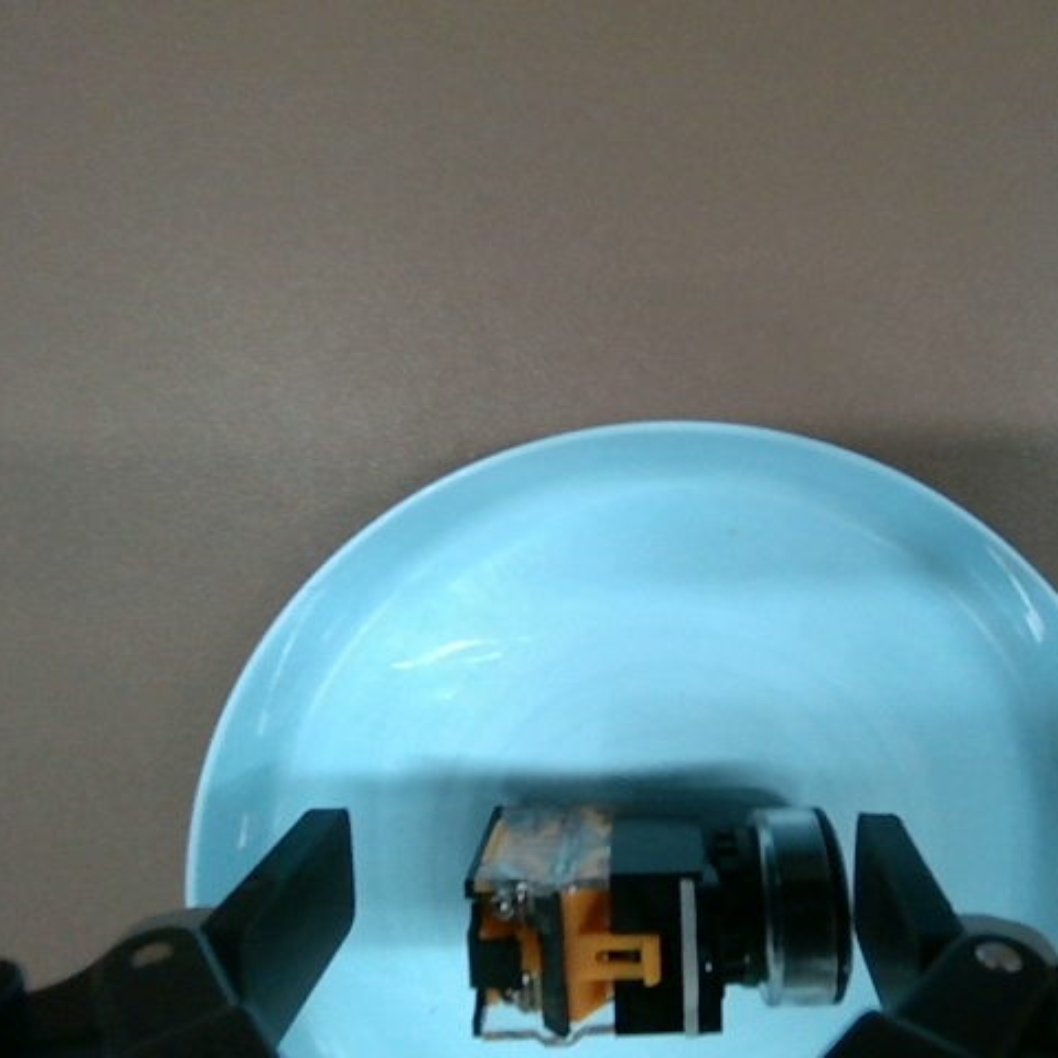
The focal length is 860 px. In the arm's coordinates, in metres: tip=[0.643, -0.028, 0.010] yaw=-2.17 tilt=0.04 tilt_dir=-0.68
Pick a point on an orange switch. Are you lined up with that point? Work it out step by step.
Orange switch: pixel (651, 922)
Going straight down, the gripper lands at: (603, 861)
Error right in the image ≈ 0.010 m
Error up in the image ≈ -0.002 m
Image right, in the arm's axes = (cos(yaw), sin(yaw)) = (cos(-2.17), sin(-2.17)) = (-0.564, -0.826)
Image up, in the arm's axes = (-sin(yaw), cos(yaw)) = (0.826, -0.564)
Move = error right × image right + error up × image up = 0.010 × (-0.564, -0.826) + (-0.002) × (0.826, -0.564) = (-0.007, -0.007) m
Target = tip + move = (0.643, -0.028) + (-0.007, -0.007) = (0.636, -0.035) m
Distance to move = √((-0.007)² + (-0.007)²) = 0.010 m
Lined up (within 0.02 m)? 0.010 < 0.02, so yes
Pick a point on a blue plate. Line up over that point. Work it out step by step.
Blue plate: pixel (673, 574)
Going straight down, the gripper lands at: (603, 861)
Error right in the image ≈ 0.015 m
Error up in the image ≈ 0.054 m
Image right, in the arm's axes = (cos(yaw), sin(yaw)) = (cos(-2.17), sin(-2.17)) = (-0.564, -0.826)
Image up, in the arm's axes = (-sin(yaw), cos(yaw)) = (0.826, -0.564)
Move = error right × image right + error up × image up = 0.015 × (-0.564, -0.826) + 0.054 × (0.826, -0.564) = (0.036, -0.043) m
Target = tip + move = (0.643, -0.028) + (0.036, -0.043) = (0.679, -0.071) m
Distance to move = √(0.036² + (-0.043)²) = 0.056 m
Lined up to begin with (within 0.02 m)? 0.056 ≥ 0.02, so no
